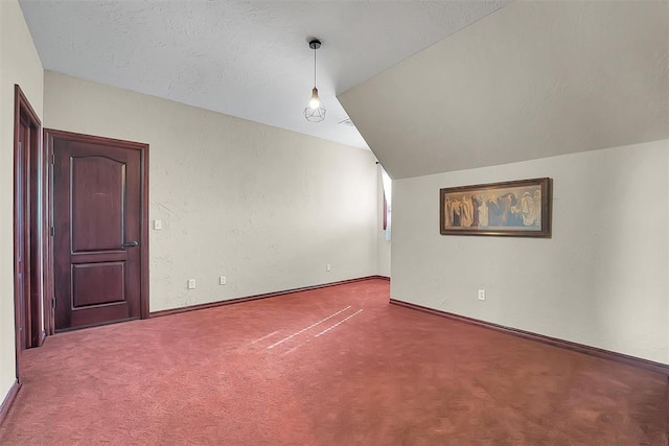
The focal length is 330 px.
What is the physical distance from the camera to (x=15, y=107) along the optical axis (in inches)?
89.3

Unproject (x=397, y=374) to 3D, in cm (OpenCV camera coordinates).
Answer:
(48, 115, 253)

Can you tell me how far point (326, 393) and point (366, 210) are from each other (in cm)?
469

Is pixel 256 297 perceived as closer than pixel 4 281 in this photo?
No

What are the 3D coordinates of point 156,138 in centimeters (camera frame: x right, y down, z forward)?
(-215, -102, 404)

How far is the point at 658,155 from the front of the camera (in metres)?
2.62

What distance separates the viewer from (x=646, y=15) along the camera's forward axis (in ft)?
6.75

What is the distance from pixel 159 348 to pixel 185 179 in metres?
2.13

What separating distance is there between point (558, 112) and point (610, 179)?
726mm

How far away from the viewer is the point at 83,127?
3.54 m

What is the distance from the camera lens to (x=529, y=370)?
2.61 m

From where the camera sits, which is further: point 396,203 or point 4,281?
point 396,203

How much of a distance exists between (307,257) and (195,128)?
8.53 feet

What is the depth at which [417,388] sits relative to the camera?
7.61 ft

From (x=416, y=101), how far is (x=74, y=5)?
115 inches

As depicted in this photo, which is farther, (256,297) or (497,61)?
(256,297)

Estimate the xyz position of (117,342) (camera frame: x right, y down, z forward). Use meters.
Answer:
(-2.07, 1.14, 3.18)

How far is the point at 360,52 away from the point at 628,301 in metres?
3.09

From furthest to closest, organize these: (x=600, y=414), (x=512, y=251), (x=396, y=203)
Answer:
(x=396, y=203) > (x=512, y=251) > (x=600, y=414)

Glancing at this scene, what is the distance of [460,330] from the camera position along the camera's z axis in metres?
3.60

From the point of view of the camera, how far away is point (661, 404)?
2.12 meters

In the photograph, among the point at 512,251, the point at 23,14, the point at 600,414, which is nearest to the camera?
the point at 600,414

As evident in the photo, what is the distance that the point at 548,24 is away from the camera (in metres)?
2.33
